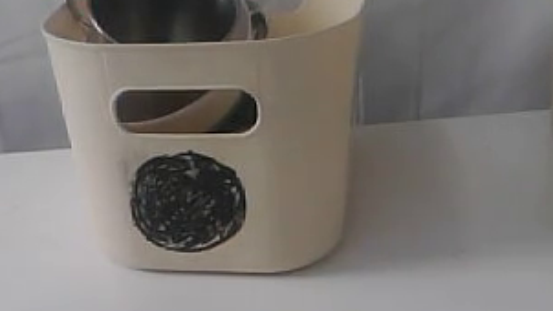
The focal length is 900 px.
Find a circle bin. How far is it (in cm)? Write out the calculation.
Pixel: (249, 200)
Edges: (63, 106), (352, 106)
Apparent size = 352 - 63 = 289 px
Physical size ≈ 15.7 cm
Depth = focal length × physical size / apparent size = 900 × 15.7 / 289 = 48.9 cm
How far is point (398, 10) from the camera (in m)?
0.74
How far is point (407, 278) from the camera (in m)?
0.51
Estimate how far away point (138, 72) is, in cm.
45.8
